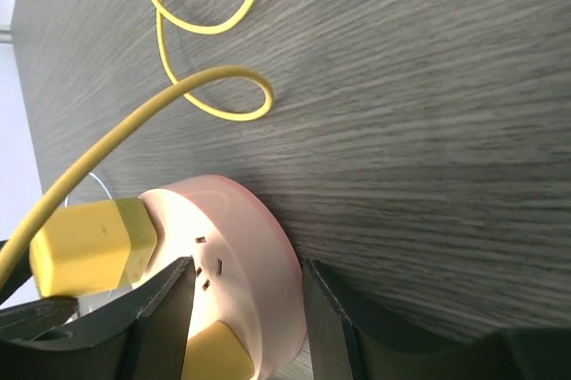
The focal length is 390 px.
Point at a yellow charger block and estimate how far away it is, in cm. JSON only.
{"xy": [95, 248], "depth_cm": 15.0}
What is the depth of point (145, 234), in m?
0.162
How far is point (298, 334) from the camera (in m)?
0.153
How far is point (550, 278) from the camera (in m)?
0.086
